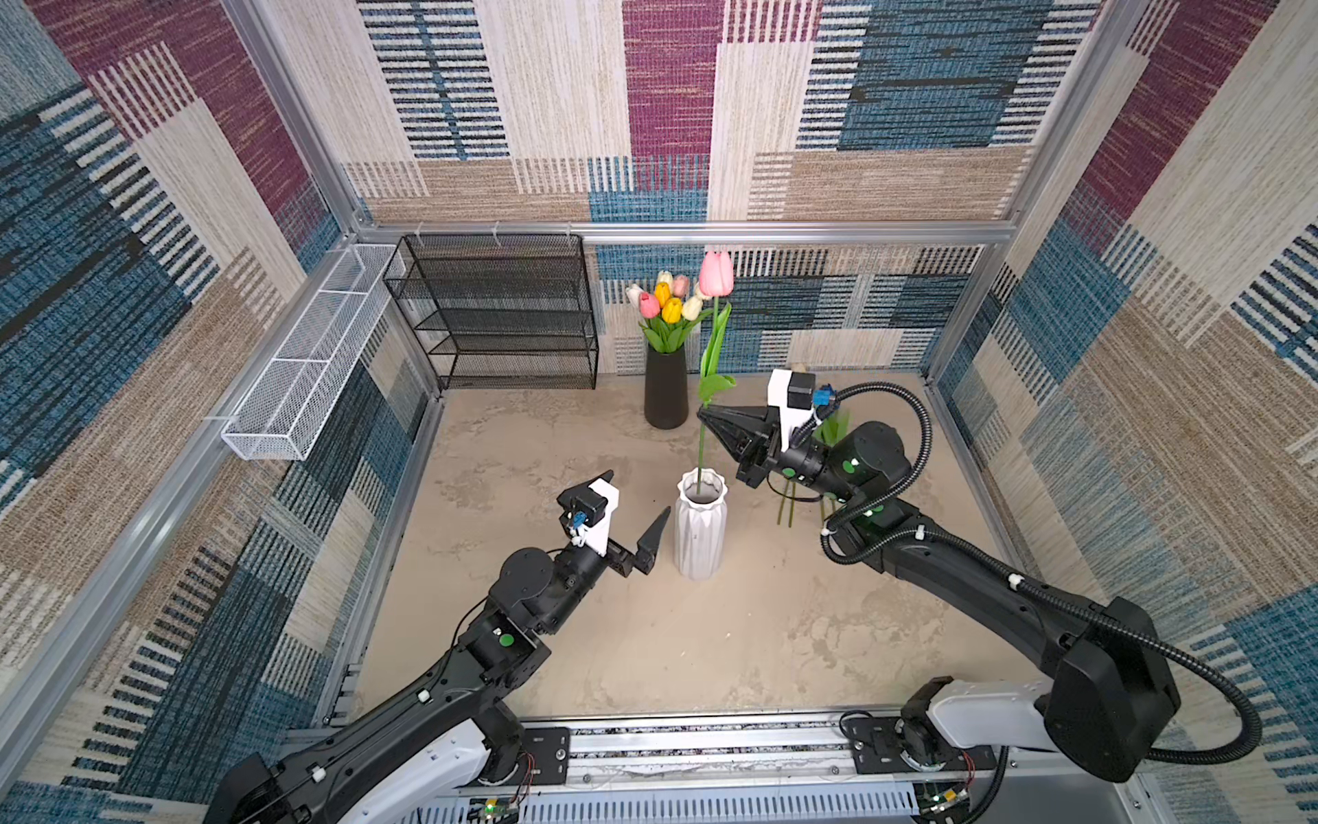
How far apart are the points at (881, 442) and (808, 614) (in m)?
0.45
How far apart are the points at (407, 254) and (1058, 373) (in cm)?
116.6
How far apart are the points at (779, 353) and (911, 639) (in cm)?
67.0
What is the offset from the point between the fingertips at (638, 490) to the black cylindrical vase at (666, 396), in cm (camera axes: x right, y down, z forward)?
3.7, -15.2, 42.1
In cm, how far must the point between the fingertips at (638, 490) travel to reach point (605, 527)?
11.5
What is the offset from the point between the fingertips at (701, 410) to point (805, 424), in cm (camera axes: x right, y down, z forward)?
11.1, 1.7, -6.1
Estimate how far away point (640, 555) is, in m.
0.64
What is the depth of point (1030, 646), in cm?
46.7
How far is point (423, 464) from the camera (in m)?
1.10
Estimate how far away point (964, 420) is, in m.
1.18
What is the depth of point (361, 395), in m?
0.98
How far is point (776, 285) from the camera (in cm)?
110.6
